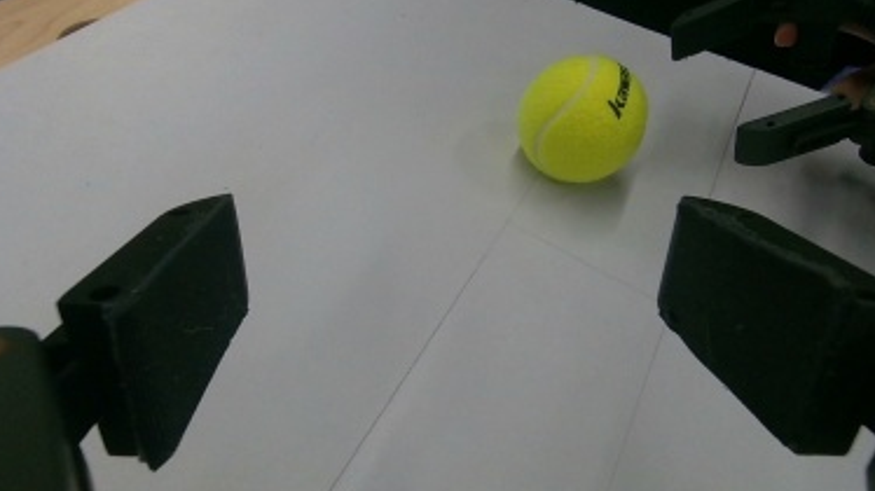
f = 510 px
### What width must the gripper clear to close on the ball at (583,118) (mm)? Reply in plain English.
The real width of the ball at (583,118) is roughly 63 mm.

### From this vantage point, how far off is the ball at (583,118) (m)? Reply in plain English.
The camera sees the ball at (583,118) at a depth of 0.24 m.

